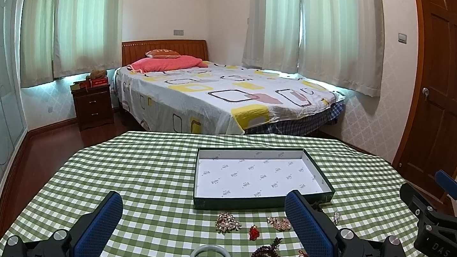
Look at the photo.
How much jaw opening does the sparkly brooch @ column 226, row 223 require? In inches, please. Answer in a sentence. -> The physical width of the sparkly brooch @ column 226, row 223 comes out to 1.6 inches.
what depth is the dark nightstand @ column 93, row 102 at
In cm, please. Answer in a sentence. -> Relative to the camera, the dark nightstand @ column 93, row 102 sits at a depth of 193.9 centimeters.
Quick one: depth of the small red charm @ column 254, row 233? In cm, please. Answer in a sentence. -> Measured from the camera, the small red charm @ column 254, row 233 is 32.3 centimeters away.
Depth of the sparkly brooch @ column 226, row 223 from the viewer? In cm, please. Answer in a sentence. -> The sparkly brooch @ column 226, row 223 has a depth from the camera of 34.7 centimeters.
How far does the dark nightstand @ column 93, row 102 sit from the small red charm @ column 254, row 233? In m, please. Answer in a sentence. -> A straight line from the small red charm @ column 254, row 233 to the dark nightstand @ column 93, row 102 would be 2.178 meters long.
